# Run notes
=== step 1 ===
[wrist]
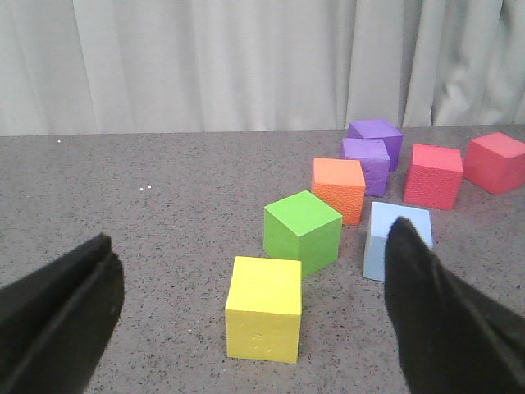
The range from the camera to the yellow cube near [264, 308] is 12.5 inches.
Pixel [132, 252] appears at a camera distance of 18.1 inches.
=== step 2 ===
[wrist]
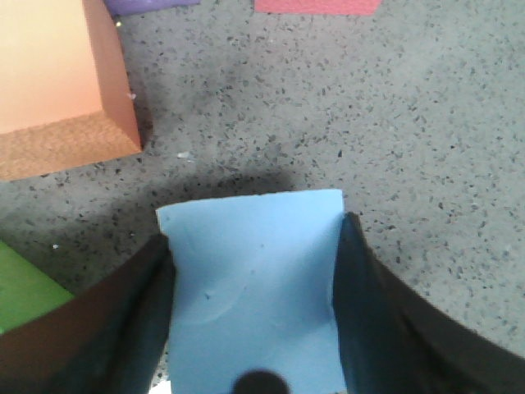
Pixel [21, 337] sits 2.7 inches from the camera.
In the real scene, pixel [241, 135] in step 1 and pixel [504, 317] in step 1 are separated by 26.3 inches, point to point.
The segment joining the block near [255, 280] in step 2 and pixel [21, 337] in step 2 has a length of 2.5 inches.
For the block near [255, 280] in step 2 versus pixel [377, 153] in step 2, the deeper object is pixel [377, 153] in step 2.
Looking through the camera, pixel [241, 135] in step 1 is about 28.6 inches away.
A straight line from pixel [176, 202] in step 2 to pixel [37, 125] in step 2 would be 2.8 inches long.
